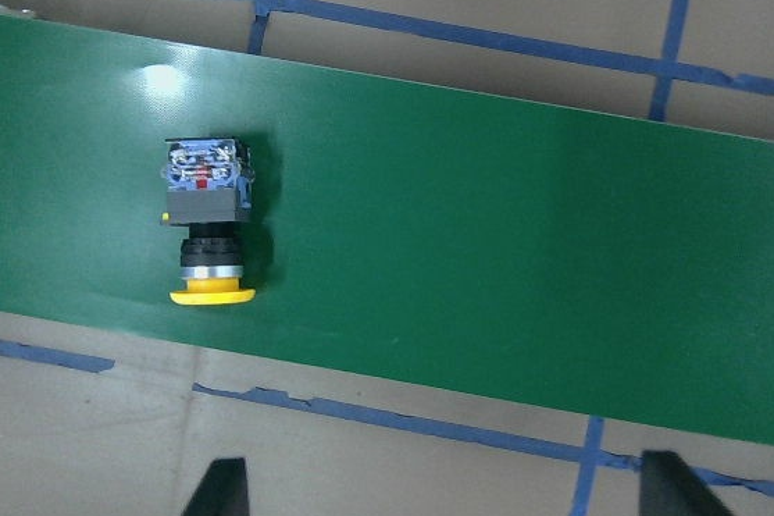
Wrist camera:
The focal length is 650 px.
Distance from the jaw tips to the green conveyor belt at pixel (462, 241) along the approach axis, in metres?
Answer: It's 0.171m.
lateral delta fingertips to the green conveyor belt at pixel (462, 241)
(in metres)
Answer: 0.022m to the right, roughly.
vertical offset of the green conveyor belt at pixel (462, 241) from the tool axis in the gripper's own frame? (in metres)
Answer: Move 0.038m up.
